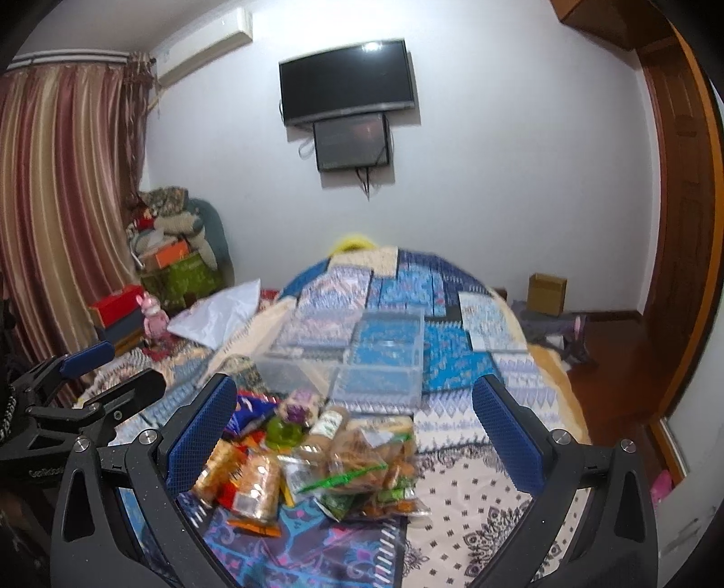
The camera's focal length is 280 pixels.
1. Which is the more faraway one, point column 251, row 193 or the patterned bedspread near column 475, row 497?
point column 251, row 193
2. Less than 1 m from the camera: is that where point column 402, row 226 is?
nope
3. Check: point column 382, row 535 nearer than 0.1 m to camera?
nope
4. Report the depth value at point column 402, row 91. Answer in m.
1.1 m
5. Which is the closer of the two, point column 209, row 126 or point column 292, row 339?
point column 292, row 339
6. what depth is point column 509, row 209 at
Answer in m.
1.3 m
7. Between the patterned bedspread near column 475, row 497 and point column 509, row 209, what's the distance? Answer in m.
1.5 m
